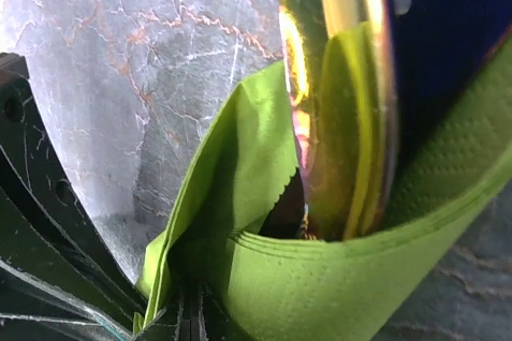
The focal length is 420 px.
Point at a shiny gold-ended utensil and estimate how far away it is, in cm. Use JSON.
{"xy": [335, 16], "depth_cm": 6.8}
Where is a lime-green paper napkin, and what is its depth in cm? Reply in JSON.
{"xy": [311, 300], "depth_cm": 8.3}
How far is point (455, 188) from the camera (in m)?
0.066
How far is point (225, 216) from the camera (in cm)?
11.5
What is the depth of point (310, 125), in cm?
7.7
